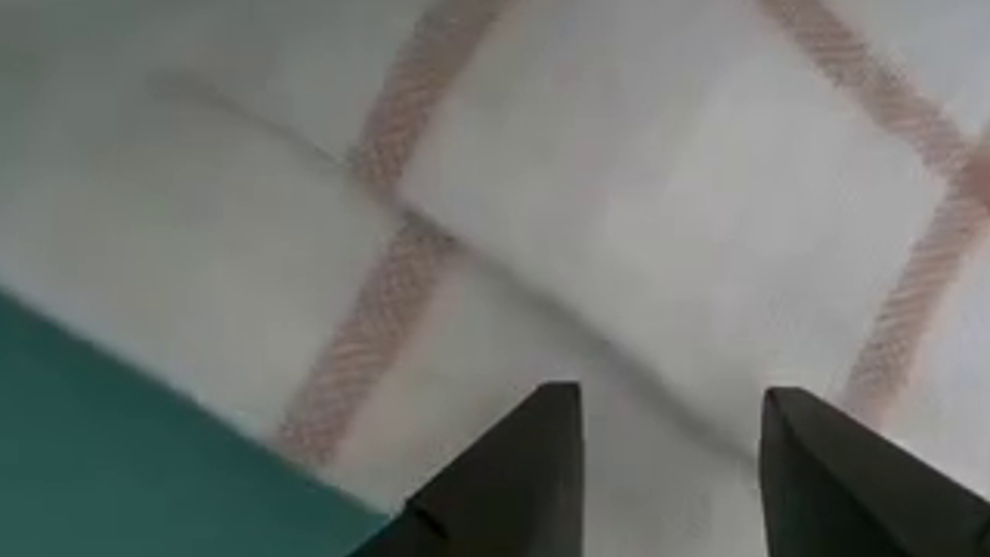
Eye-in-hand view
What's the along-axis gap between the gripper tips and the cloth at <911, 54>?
~4.5 centimeters
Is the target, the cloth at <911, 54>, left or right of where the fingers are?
right
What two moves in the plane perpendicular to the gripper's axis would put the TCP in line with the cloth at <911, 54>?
right: 3.7 centimeters, then up: 3.3 centimeters
